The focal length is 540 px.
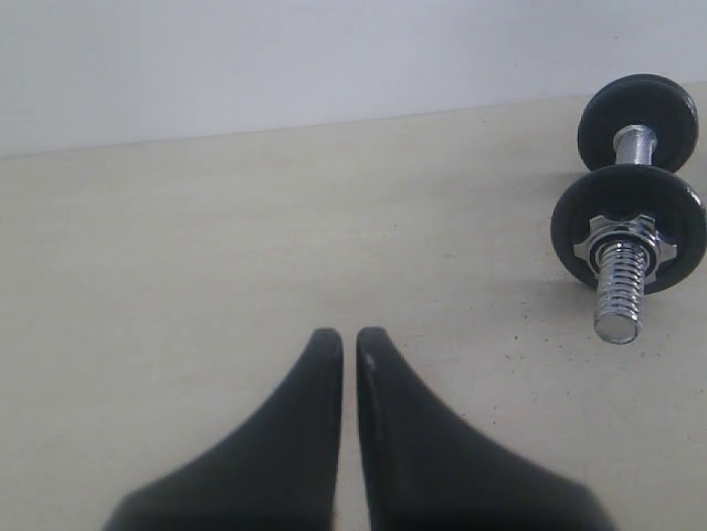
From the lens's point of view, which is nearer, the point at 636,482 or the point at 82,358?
the point at 636,482

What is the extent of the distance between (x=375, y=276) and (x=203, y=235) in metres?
0.168

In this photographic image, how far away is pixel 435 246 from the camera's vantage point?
44.8 centimetres

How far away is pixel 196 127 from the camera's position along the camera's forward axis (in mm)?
649

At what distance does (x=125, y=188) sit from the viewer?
1.869ft

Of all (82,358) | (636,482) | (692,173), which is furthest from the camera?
(692,173)

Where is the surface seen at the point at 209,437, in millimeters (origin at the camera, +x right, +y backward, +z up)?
(-82, -318, -114)

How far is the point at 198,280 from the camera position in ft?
1.432

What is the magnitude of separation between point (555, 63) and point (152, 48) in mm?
454

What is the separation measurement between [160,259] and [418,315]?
22.7 centimetres

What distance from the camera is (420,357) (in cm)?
35.2

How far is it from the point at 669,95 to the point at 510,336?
0.228 m

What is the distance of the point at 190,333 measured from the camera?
388mm

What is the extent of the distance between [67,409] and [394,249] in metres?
0.258

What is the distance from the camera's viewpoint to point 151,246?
0.480 meters

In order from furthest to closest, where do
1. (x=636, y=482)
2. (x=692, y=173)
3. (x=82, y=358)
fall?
(x=692, y=173) → (x=82, y=358) → (x=636, y=482)

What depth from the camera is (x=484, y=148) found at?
583 millimetres

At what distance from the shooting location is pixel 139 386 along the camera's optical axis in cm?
35.3

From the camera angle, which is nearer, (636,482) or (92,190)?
(636,482)

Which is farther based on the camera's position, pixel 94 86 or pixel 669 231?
pixel 94 86

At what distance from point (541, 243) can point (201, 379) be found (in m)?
0.279

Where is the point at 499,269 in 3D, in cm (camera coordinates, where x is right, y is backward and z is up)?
(11.4, -41.9, -2.2)

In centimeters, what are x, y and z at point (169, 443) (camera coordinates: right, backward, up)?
(-10.5, -31.7, -11.7)
